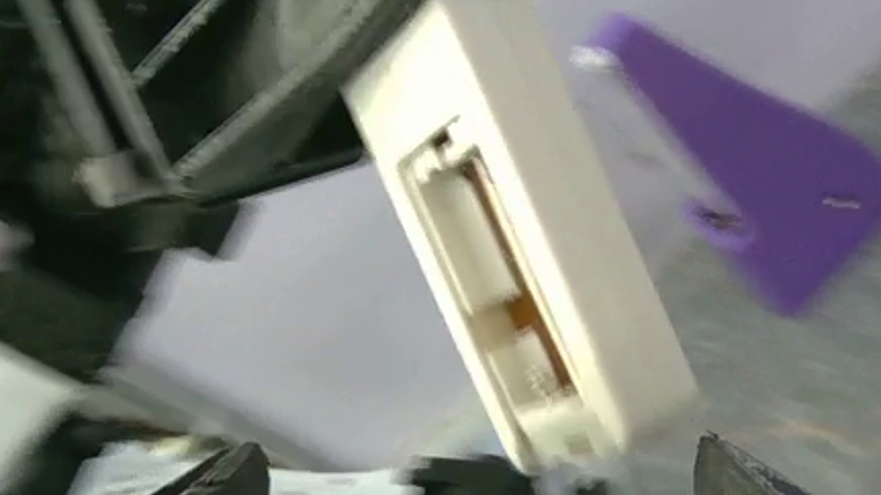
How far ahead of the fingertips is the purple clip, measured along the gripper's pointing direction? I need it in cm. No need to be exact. about 32 cm
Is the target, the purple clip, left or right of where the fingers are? right
